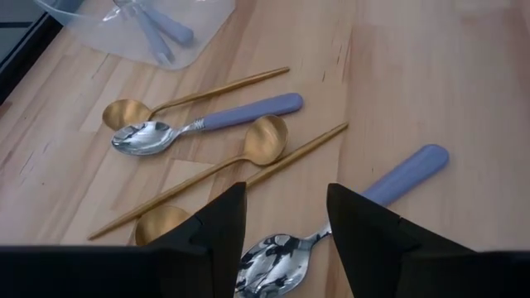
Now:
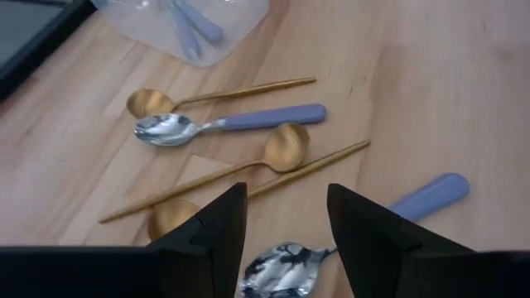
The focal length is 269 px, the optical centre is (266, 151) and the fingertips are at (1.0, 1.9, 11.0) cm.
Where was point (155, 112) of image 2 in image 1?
[132, 122]
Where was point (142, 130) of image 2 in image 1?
[119, 142]
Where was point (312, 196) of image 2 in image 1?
[296, 187]
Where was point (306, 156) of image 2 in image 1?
[285, 146]
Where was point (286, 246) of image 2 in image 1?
[272, 238]
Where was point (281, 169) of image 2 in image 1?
[263, 162]
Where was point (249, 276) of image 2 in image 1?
[239, 273]
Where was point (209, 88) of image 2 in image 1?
[185, 90]
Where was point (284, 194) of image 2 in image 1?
[268, 188]
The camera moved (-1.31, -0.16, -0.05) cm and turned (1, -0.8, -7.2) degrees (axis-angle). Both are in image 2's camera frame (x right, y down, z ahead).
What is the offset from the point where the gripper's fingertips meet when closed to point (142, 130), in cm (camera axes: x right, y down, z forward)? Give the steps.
Match in image 1: (119, 142)
Lens distortion: small
Corrected for the turn = (119, 142) rotated by (-1, 0.8, 7.2) degrees = (126, 129)
Parallax in x = 126 - 142 = -16 px
Pixels from centre = 126 - 266 = -140 px
Depth = (focal length * move right - pixels from centre * move ahead) / parallax = (269 * (-1.31) - (-140) * (-0.05)) / (-16) = (-352.39 - 7) / (-16) = -359.39 / (-16) = 22.5 cm
Right of the camera = (x - centre x) * depth / focal length = (142 - 266) * 22.5 / 269 = -10.4 cm
Down from the camera = (y - centre y) * depth / focal length = (130 - 151) * 22.5 / 269 = -1.8 cm
From the fingertips = (right, down, depth) - fingertips = (-10.4, -1.8, 22.5) - (1.0, 1.9, 11.0) = (-11.4, -3.7, 11.5) cm
Would the fingertips close on that exact spot? no
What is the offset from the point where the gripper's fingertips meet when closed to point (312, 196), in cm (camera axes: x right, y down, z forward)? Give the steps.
Match in image 1: (296, 187)
Lens distortion: small
Corrected for the turn = (296, 187) rotated by (-1, 0.8, 7.2) degrees = (295, 196)
Parallax in x = 295 - 312 = -17 px
Pixels from centre = 295 - 266 = 29 px
Depth = (focal length * move right - pixels from centre * move ahead) / parallax = (269 * (-1.31) - 29 * (-0.05)) / (-17) = (-352.39 - (-1.45)) / (-17) = -350.94 / (-17) = 20.6 cm
Right of the camera = (x - centre x) * depth / focal length = (312 - 266) * 20.6 / 269 = 3.5 cm
Down from the camera = (y - centre y) * depth / focal length = (196 - 151) * 20.6 / 269 = 3.4 cm
From the fingertips = (right, down, depth) - fingertips = (3.5, 3.4, 20.6) - (1.0, 1.9, 11.0) = (2.5, 1.5, 9.6) cm
Would the fingertips close on that exact spot? no
